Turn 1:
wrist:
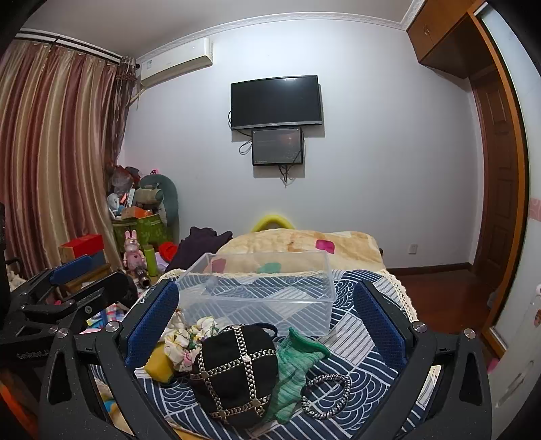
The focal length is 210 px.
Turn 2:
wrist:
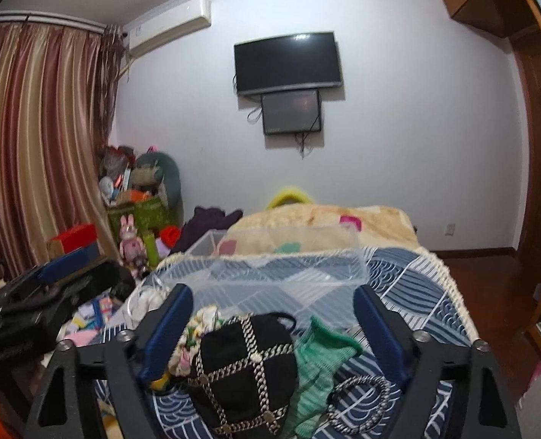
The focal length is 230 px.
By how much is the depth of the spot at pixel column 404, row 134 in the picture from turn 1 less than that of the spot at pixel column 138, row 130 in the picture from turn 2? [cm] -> 46
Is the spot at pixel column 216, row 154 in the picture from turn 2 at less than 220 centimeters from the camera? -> Yes
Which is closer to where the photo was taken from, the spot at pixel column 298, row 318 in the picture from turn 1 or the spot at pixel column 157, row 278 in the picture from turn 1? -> spot at pixel column 298, row 318 in the picture from turn 1
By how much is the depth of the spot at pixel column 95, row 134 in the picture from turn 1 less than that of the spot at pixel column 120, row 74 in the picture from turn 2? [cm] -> 33
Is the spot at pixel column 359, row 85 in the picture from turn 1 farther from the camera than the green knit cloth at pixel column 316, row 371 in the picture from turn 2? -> Yes
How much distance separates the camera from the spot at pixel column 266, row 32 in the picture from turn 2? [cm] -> 136
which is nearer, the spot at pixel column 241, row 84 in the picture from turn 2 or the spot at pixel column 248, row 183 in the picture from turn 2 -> spot at pixel column 241, row 84 in the picture from turn 2
